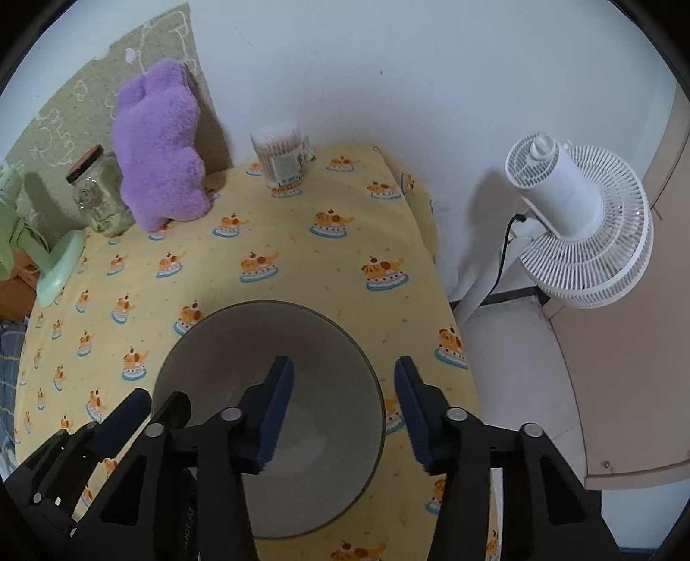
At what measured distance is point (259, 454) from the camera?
0.065 metres

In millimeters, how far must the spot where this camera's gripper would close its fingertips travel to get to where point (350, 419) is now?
25

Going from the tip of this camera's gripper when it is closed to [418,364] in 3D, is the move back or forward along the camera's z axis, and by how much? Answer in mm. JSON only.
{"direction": "forward", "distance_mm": 59}

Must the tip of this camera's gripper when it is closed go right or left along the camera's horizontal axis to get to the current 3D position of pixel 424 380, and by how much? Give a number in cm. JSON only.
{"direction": "right", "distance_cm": 5.9}

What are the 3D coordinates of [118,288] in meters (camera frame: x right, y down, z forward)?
(-0.280, -0.009, 0.244)

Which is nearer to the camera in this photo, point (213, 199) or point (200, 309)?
point (200, 309)

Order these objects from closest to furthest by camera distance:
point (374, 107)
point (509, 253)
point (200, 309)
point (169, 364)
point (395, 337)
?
point (169, 364), point (395, 337), point (200, 309), point (374, 107), point (509, 253)

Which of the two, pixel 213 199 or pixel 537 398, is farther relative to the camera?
pixel 537 398

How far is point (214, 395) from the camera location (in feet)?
0.460

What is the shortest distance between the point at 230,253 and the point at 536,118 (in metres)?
0.538

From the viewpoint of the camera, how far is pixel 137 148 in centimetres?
19.4

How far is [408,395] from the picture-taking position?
0.304 ft

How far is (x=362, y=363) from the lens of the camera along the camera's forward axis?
12.3cm

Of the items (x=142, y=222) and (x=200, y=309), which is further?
(x=142, y=222)

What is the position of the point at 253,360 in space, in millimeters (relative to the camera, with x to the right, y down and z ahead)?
(-52, 38, 146)

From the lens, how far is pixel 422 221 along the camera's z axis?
44.8 cm

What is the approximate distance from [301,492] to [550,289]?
1.370 ft

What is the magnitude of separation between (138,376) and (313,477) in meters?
0.196

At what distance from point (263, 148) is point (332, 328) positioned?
228 millimetres

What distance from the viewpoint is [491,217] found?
0.522 m

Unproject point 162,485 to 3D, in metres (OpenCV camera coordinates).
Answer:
(-0.050, 0.052, 0.046)

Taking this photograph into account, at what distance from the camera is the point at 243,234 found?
0.867ft

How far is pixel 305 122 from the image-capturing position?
0.312 m

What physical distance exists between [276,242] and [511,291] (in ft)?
3.282

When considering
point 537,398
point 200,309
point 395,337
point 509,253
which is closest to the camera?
point 395,337

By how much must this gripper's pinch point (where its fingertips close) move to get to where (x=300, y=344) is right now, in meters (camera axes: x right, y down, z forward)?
(-0.024, -0.011, 0.010)
